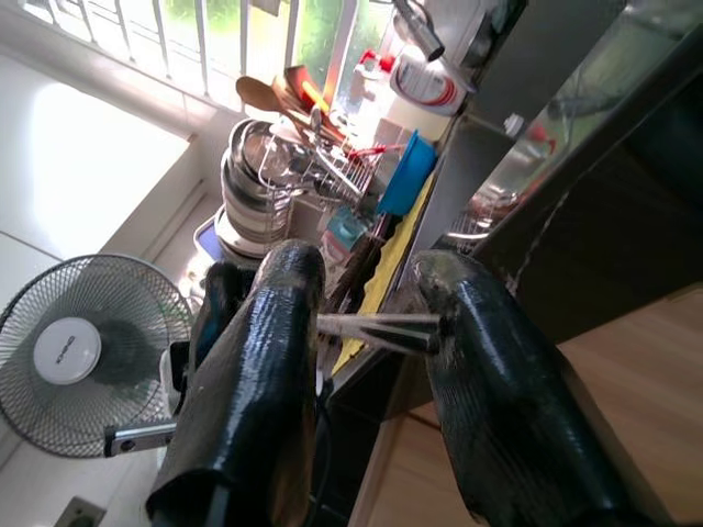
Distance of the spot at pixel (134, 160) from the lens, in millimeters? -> 1171
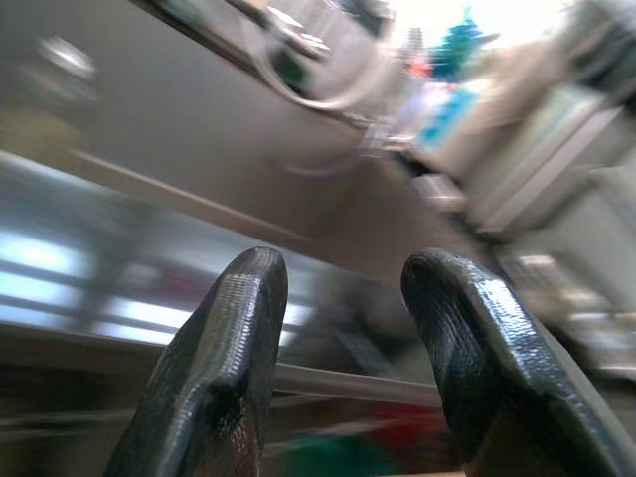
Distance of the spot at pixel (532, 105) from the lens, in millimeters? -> 588
